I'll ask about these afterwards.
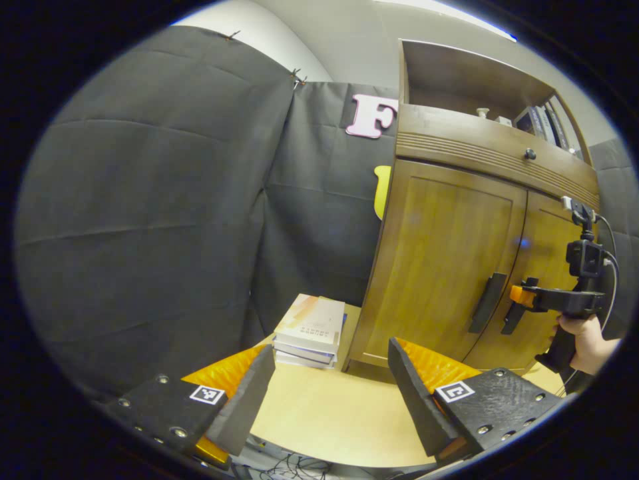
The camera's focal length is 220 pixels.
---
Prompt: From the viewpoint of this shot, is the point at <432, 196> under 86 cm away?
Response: yes

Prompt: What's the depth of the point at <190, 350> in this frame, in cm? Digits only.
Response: 73.8

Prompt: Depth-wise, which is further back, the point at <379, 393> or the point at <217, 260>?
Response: point at <217, 260>

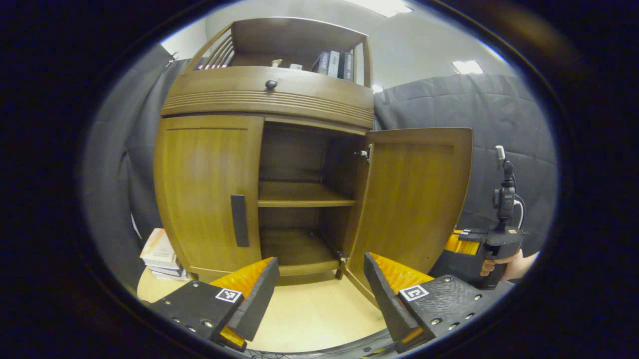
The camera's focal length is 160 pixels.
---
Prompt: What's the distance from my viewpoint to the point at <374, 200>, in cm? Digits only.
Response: 43.5

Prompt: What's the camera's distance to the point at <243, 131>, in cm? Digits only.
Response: 34.1

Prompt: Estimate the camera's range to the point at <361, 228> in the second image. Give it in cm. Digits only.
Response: 49.0

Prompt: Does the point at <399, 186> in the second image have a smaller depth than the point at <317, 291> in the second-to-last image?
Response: yes

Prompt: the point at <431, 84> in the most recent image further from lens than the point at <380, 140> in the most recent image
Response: yes

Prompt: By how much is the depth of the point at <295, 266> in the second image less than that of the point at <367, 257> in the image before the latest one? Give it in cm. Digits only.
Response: 52.2

